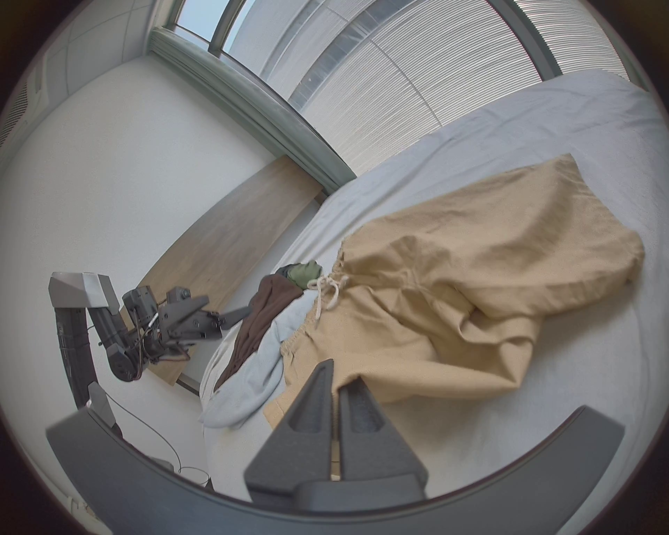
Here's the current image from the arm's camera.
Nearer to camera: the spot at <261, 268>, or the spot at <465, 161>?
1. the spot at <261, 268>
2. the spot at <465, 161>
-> 2. the spot at <465, 161>
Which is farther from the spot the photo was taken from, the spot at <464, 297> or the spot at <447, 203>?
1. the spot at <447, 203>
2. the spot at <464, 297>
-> 1. the spot at <447, 203>
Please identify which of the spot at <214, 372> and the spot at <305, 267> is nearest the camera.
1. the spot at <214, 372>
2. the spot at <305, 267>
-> 2. the spot at <305, 267>
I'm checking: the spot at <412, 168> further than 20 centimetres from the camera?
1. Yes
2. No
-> 1. Yes
